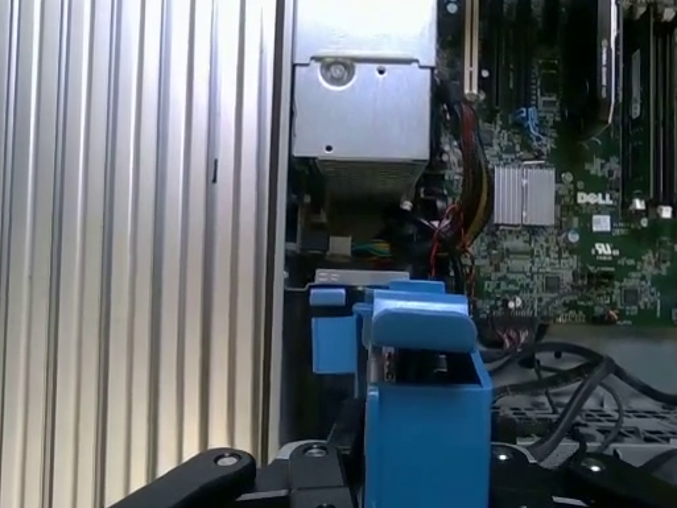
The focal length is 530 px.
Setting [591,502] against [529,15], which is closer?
[591,502]

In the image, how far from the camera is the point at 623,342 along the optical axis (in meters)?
0.38

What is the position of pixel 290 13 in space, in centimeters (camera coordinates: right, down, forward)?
(-2.2, -11.0, 24.0)

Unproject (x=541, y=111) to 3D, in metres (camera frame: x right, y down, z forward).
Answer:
(0.150, -0.105, 0.380)

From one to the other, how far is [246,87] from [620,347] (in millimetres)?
349

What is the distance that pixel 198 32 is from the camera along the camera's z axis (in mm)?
413

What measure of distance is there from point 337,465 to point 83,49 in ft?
1.37

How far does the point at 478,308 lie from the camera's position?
0.37 m

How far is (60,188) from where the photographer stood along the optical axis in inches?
16.05

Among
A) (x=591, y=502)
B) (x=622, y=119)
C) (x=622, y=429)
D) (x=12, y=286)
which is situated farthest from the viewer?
(x=12, y=286)

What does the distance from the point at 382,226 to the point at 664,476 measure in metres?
0.22

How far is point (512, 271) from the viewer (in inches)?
14.80

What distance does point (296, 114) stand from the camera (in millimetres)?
239

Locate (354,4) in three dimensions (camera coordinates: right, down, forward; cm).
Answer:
(0.7, -11.5, 24.0)

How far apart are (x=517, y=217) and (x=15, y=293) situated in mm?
380

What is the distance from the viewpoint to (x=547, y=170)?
37.2 centimetres

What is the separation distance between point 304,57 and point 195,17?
0.725 ft

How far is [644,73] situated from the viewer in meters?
0.36

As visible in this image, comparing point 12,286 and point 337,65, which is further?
point 12,286

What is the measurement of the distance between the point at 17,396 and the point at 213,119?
256 mm

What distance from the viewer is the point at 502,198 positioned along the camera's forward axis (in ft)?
1.23

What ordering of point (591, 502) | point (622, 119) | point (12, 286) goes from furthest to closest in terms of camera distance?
1. point (12, 286)
2. point (622, 119)
3. point (591, 502)

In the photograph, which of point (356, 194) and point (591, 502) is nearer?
point (591, 502)
